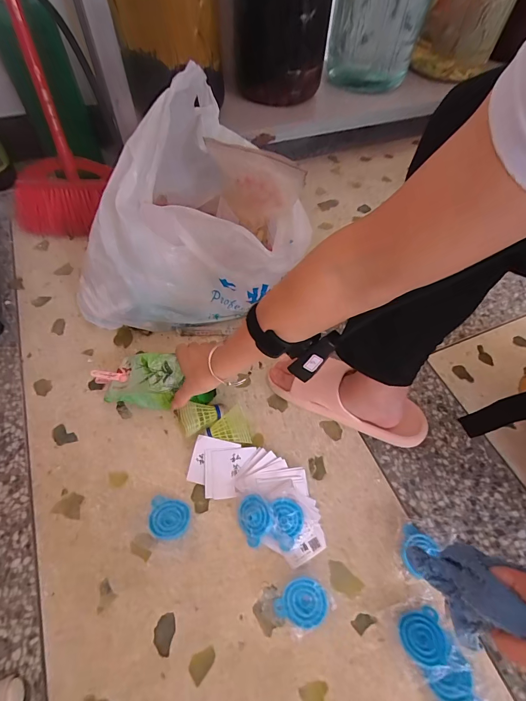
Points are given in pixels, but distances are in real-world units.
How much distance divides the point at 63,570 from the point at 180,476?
0.606 feet

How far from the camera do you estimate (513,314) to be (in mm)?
737

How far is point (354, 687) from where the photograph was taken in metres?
0.41

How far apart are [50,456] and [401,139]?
4.259 feet

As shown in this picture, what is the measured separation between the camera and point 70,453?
0.54 m

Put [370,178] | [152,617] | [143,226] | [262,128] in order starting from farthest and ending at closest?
[370,178] > [262,128] > [143,226] > [152,617]

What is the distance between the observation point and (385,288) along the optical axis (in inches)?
11.61

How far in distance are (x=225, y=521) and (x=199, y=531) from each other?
0.04 meters

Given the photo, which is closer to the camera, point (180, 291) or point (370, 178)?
point (180, 291)

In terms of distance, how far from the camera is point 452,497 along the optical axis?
528 mm

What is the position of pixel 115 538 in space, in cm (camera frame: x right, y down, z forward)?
(-20.5, 26.3, 47.9)

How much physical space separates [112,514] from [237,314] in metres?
0.39

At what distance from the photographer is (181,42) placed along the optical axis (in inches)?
29.34

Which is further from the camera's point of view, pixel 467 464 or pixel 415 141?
pixel 415 141

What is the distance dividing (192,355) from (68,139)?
2.554ft

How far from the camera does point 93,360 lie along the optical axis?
62.7cm

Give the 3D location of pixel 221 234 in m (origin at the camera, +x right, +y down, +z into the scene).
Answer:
(-0.068, -0.187, 0.556)

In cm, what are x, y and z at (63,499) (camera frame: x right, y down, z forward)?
(-29.1, 21.8, 50.2)

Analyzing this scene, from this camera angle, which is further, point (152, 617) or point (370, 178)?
point (370, 178)

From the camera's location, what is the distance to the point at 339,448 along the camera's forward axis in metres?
0.56

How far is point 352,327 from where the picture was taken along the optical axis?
37.7cm

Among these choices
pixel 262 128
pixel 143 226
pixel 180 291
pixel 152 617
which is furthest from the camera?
pixel 262 128

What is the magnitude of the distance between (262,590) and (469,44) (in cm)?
139.6
